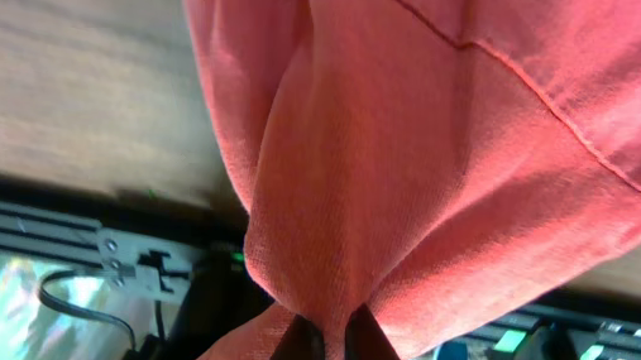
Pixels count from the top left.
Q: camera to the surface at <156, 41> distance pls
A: 23.0 centimeters.
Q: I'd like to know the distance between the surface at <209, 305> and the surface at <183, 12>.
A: 18.3 centimeters.
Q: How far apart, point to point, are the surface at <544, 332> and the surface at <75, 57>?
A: 37.0 centimeters.
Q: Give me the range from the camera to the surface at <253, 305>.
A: 28.3 centimeters.
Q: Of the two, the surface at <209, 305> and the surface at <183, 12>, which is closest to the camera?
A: The surface at <183, 12>.
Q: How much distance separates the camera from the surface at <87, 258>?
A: 31.9 centimeters.
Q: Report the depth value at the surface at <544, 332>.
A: 30.4 centimeters.
